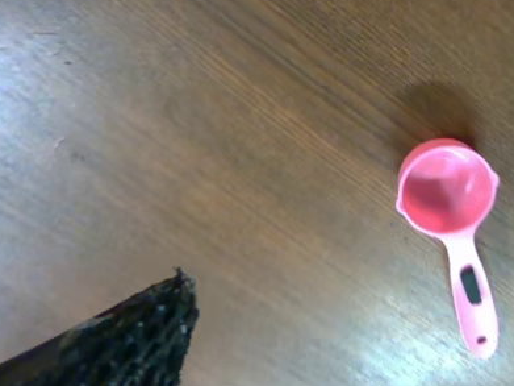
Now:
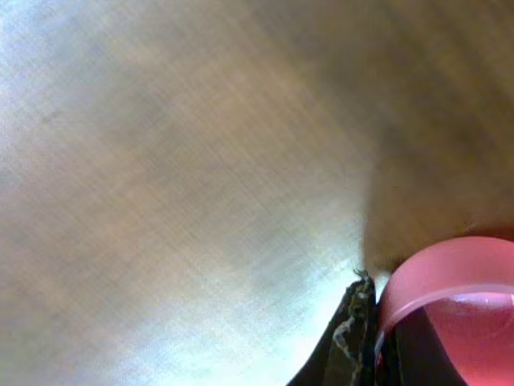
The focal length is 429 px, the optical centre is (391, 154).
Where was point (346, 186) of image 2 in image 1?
[367, 177]
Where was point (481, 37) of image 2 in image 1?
[402, 106]
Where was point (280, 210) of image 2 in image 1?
[342, 196]
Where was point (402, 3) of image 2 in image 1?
[371, 102]
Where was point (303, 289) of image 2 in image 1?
[360, 232]
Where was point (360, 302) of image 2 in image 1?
on the gripper
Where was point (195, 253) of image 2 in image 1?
[308, 230]
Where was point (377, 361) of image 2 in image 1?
on the gripper
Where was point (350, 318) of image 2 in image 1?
on the gripper
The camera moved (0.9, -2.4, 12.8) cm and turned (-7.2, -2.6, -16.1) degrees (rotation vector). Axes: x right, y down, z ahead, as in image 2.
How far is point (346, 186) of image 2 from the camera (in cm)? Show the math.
Same point in image 1: (367, 177)
Lens distortion: small
With the camera's turn undone = (367, 177) rotated by (7.2, 2.6, 16.1) degrees = (388, 119)
Disparity in y = 119 - 186 = -67 px
Pixels from centre = 119 - 154 = -35 px
Depth = (focal length * move down - pixels from centre * move ahead) / disparity = (429 * (-2.4) - (-35) * 12.8) / (-67) = (-1029.6 - (-448)) / (-67) = -581.6 / (-67) = 8.7 cm
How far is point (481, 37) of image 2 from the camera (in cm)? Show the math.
Same point in image 1: (402, 106)
Lens distortion: small
With the camera's turn undone = (402, 106) rotated by (7.2, 2.6, 16.1) degrees = (443, 59)
Disparity in x = 443 - 481 = -38 px
Pixels from centre = 443 - 391 = 52 px
Depth = (focal length * move right - pixels from centre * move ahead) / disparity = (429 * 0.9 - 52 * 12.8) / (-38) = (386.1 - 665.6) / (-38) = -279.5 / (-38) = 7.4 cm
